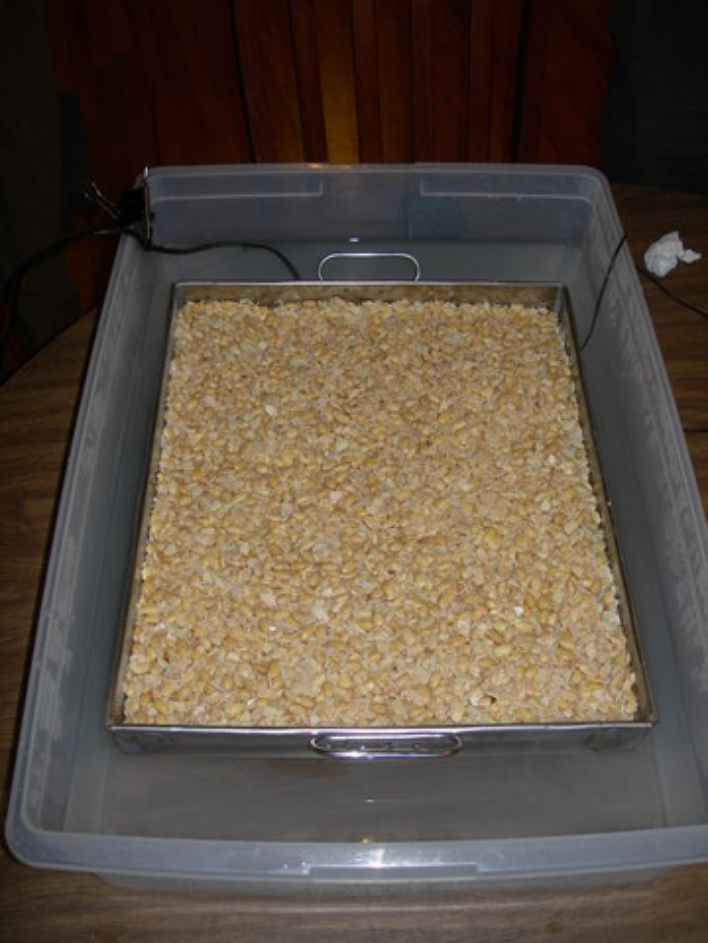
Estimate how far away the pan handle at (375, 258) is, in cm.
93.6
